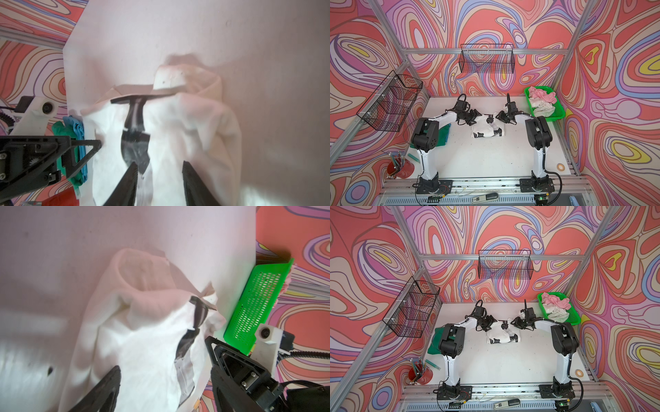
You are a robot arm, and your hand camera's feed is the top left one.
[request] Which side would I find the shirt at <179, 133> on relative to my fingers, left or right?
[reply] right
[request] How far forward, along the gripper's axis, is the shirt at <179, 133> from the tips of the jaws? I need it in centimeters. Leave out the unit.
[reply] 2.0
